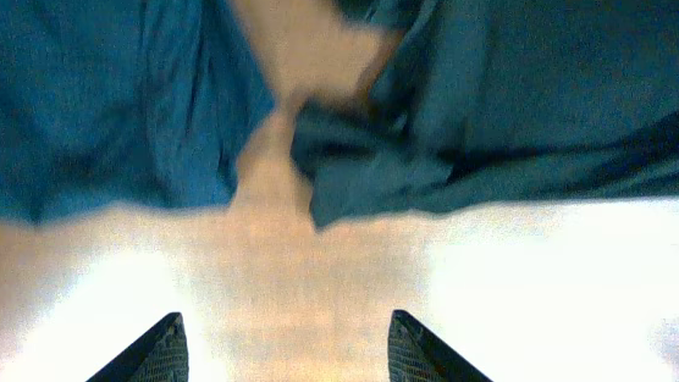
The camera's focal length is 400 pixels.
> Suppose you drive the end effector forward by 0.11 meters. Would you still come up short of the navy garment at x=82, y=71? True or false?
True
> From the hand camera, give the navy garment at x=82, y=71's vertical offset from the gripper centerline.
Up: 0.020 meters
> How far do I shift left or right to line up with the navy garment at x=82, y=71?
Left: 0.169 meters
